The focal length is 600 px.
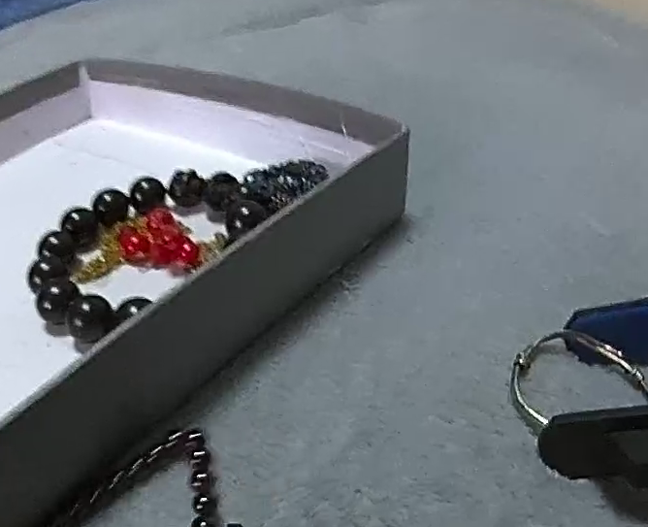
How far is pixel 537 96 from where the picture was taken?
364 millimetres

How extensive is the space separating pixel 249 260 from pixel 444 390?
0.062 meters

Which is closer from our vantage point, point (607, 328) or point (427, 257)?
point (607, 328)

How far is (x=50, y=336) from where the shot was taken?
6.61 inches

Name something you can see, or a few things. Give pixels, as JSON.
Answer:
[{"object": "dark beaded bracelet", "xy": [111, 486]}]

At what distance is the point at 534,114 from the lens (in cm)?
33.6

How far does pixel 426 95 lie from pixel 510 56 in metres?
0.144

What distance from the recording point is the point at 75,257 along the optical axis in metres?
0.197

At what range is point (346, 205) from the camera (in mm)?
183

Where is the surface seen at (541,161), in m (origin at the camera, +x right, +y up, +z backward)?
(0.107, 0.054, -0.279)

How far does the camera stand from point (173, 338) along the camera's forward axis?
5.18 inches

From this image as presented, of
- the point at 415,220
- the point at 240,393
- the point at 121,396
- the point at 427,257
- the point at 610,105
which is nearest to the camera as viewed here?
the point at 121,396

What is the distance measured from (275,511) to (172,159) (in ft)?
0.595

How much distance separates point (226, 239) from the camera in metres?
0.200

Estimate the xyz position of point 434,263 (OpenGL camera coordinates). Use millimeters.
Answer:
(38, 1, -204)

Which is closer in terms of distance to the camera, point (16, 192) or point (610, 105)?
point (16, 192)

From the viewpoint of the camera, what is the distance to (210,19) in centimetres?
54.6

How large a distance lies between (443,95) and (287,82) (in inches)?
3.76
